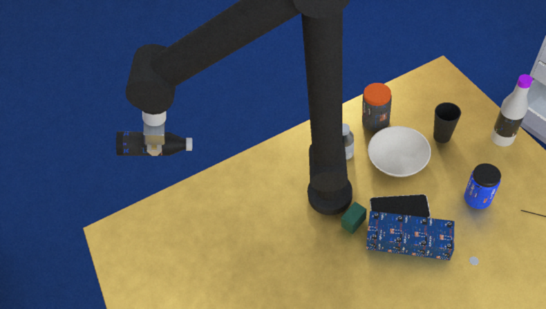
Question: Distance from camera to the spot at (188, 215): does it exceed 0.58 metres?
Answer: yes

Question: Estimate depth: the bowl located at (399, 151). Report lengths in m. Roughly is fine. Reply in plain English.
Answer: The camera is 1.4 metres from the bowl located at (399, 151).

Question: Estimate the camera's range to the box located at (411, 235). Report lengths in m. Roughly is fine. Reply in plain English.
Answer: It's roughly 1.2 metres from the lens.

